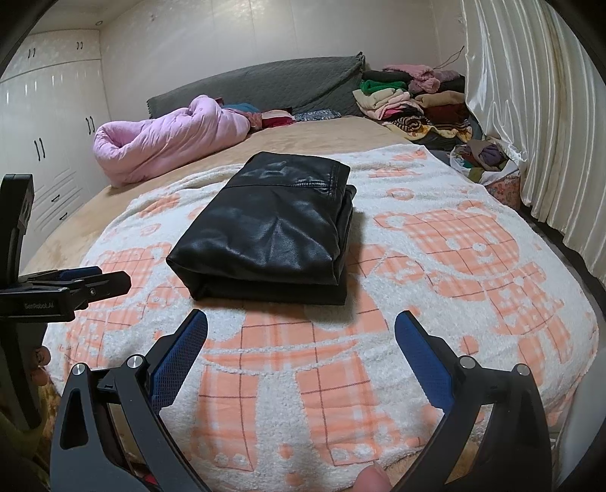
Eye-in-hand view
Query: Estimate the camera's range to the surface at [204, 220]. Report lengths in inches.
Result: 11.2 inches.
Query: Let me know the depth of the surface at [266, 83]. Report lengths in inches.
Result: 66.9 inches.
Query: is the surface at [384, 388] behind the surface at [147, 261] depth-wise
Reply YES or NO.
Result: NO.
